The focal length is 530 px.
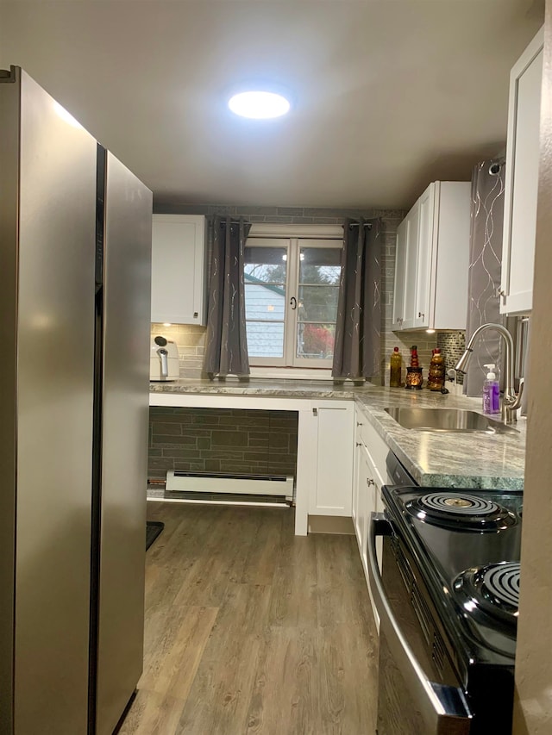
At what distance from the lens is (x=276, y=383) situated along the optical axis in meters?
4.25

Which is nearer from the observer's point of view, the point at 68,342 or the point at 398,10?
the point at 68,342

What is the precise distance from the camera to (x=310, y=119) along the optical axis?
248 cm

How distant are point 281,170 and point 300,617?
8.29 ft

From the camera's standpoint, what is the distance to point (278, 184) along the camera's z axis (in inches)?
142

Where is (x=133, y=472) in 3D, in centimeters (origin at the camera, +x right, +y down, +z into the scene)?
(-44, 33, 164)

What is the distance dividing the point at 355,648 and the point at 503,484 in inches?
46.3

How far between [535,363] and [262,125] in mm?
2397

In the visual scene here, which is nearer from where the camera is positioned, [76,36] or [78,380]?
[78,380]

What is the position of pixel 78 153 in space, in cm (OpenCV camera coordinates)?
(-44, -48, 119)

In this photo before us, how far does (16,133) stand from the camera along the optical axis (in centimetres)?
96

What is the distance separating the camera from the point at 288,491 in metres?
4.00

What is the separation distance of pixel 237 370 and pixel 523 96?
9.29 ft

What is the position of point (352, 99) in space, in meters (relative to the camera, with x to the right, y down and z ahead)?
(0.33, -1.15, 2.27)

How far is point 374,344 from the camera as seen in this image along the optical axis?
4.04 metres

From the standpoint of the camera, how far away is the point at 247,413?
4184 mm

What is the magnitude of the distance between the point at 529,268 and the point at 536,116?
435mm

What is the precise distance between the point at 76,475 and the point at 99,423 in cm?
17

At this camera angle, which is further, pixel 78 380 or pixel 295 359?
pixel 295 359

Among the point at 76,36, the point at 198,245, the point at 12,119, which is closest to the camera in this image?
the point at 12,119

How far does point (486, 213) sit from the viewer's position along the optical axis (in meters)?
2.74

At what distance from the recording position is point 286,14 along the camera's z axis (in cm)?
169

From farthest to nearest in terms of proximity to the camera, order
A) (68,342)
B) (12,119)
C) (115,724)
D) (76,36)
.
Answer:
1. (76,36)
2. (115,724)
3. (68,342)
4. (12,119)
